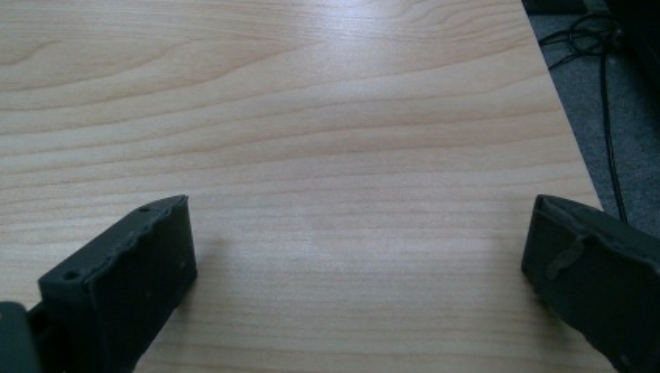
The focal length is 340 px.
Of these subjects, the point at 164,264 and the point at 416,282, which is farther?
the point at 416,282

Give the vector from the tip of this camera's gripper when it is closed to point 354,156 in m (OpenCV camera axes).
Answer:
(-0.001, -0.017, 0.001)

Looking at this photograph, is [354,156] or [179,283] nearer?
[179,283]

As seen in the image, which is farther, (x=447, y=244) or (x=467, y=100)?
(x=467, y=100)

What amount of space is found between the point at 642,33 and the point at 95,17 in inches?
51.54

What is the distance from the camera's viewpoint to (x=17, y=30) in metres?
0.14

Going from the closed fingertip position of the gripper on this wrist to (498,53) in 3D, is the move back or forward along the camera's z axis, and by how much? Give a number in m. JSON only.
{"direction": "forward", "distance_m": 0.021}

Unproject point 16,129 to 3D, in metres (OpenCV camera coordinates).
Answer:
(-0.110, -0.020, 0.118)

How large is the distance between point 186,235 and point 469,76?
11.3cm

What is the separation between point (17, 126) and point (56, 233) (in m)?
0.05

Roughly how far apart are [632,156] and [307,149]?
1157 millimetres

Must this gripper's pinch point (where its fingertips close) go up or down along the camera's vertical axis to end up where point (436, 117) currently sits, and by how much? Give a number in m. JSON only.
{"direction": "up", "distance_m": 0.031}

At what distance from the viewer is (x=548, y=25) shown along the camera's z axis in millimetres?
1093

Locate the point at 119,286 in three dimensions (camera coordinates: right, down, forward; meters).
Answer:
(-0.037, 0.018, 0.059)

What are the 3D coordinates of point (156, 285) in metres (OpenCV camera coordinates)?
(-0.035, 0.020, 0.069)

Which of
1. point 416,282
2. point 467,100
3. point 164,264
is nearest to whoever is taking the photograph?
point 164,264

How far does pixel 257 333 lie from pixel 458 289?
0.06 m

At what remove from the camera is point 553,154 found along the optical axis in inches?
4.43

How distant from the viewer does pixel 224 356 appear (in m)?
0.09

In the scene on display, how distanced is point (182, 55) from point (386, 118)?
3.35 inches

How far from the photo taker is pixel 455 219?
0.10 metres

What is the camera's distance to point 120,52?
0.445 ft

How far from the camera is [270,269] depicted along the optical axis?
96 millimetres

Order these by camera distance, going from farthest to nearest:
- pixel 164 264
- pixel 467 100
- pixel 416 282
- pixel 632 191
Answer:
pixel 632 191, pixel 467 100, pixel 416 282, pixel 164 264

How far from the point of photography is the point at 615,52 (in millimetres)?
1062

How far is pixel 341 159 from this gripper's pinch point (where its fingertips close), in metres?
0.02

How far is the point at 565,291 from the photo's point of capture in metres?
0.07
